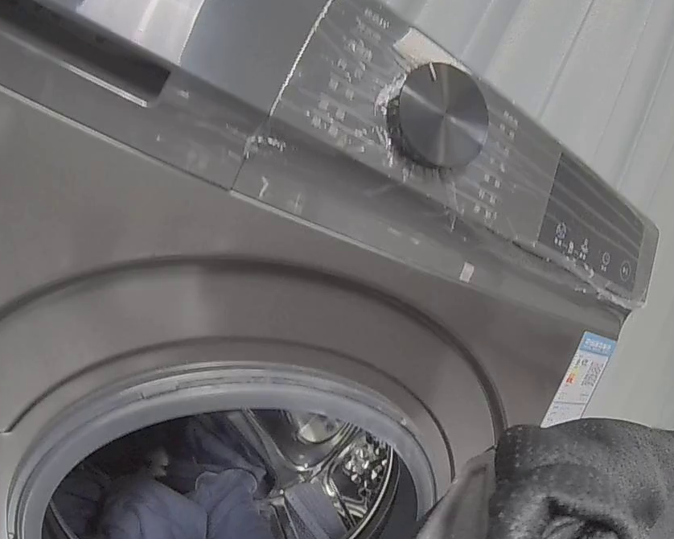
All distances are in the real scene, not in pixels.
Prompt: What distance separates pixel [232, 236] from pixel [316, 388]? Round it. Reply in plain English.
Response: The segment joining pixel [232, 236] and pixel [316, 388] has a length of 11 cm.

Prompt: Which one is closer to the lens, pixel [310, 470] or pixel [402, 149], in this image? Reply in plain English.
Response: Between pixel [310, 470] and pixel [402, 149], the one closer to the camera is pixel [402, 149].

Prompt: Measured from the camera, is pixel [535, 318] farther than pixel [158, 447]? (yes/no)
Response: no

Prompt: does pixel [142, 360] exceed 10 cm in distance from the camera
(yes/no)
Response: yes

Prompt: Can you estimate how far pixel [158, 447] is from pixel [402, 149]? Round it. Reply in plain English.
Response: Taking depth into account, pixel [402, 149] and pixel [158, 447] are 60 cm apart.

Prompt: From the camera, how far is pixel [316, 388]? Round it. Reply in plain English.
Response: The camera's distance to pixel [316, 388] comes out to 26 cm.

